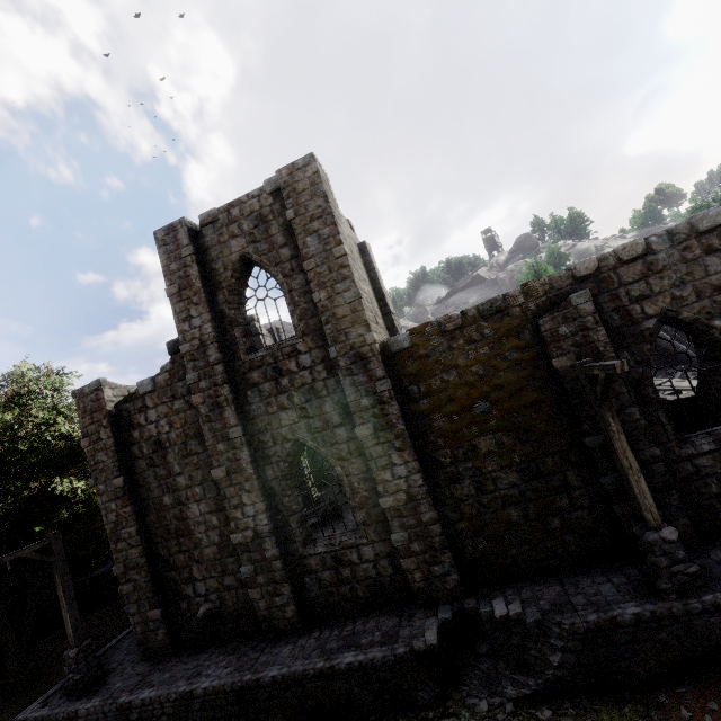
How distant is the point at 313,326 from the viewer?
1071cm

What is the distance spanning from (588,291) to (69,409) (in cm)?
2128

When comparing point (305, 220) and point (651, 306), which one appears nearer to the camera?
point (651, 306)

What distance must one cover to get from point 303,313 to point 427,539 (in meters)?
7.11

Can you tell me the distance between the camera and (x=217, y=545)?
11242mm

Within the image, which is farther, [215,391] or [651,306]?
[215,391]

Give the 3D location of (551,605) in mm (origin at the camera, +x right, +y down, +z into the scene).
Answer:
(4182, 5366, 7895)

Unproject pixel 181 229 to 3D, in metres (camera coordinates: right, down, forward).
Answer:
(-5.78, -4.25, 11.66)

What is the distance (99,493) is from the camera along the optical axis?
12.1 metres

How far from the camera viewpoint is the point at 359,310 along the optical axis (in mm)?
10070

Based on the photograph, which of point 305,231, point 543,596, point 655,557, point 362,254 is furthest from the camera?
point 362,254

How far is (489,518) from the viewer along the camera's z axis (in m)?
9.34

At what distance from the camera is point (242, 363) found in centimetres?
1120

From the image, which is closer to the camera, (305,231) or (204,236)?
(305,231)

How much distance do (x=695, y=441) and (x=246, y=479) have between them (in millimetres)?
11604

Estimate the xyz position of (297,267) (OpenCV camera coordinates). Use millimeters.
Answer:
(-1894, -2816, 10922)

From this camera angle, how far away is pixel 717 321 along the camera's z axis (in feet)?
27.2

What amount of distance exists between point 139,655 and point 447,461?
40.7 feet

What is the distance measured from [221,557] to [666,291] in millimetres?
14187

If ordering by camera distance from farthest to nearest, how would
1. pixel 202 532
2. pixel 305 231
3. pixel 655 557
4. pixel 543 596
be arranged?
pixel 202 532 → pixel 305 231 → pixel 543 596 → pixel 655 557

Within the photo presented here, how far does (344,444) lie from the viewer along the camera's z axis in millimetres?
10320

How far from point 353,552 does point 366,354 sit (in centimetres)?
559

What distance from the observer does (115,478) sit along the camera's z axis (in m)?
12.0
